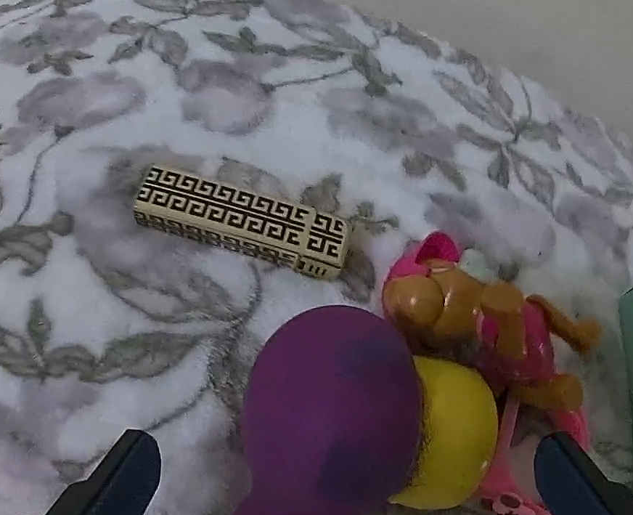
Is the surface at (x=124, y=222) in excess of 7 centimetres from the lens?
=> yes
The surface at (x=308, y=462) to the gold patterned box @ (x=242, y=230), how far? Roughly is fine. Don't use digits.
=> nine centimetres
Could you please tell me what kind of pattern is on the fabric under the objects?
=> Flowers and leaves
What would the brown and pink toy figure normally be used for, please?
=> Children's play
Has the surface at (x=165, y=508) got more than 15 centimetres of space between it and the camera?
=> no
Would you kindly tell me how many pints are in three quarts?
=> Six pints
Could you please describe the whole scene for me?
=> Several small items lie on a soft fabric with a floral print. There is a lighter-like case, a purple rounded object beside a yellow one, and a brown and pink toy figure. Two dark gripper tips are visible near the bottom of the view.
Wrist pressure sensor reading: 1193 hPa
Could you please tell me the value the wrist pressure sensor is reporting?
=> 1193 hPa
